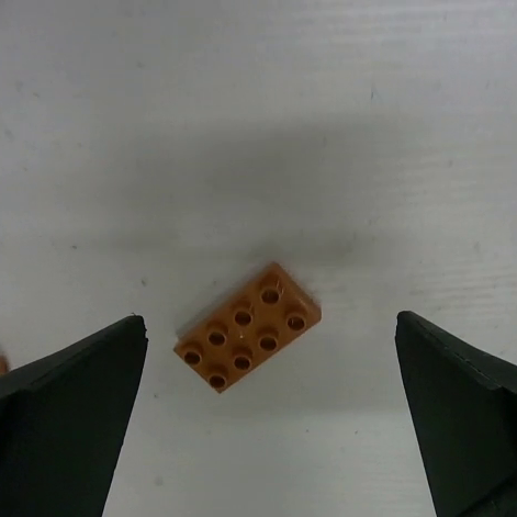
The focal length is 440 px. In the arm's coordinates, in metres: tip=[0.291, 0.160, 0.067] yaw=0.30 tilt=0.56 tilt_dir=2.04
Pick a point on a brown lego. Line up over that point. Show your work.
Brown lego: pixel (269, 312)
Spot straight below the gripper: (282, 285)
Error right in the image ~ -0.006 m
Error up in the image ~ -0.013 m
Image right, in the arm's axes = (cos(yaw), sin(yaw)) = (cos(0.30), sin(0.30)) = (0.955, 0.296)
Image up, in the arm's axes = (-sin(yaw), cos(yaw)) = (-0.296, 0.955)
Move = error right * image right + error up * image up = -0.006 * (0.955, 0.296) + (-0.013) * (-0.296, 0.955) = (-0.002, -0.014) m
Goal = tip + move = (0.291, 0.160) + (-0.002, -0.014) = (0.289, 0.146) m
Distance to move = sqrt((-0.002)**2 + (-0.014)**2) = 0.014 m
Lined up already (within 0.02 m)? 0.014 < 0.02, so yes
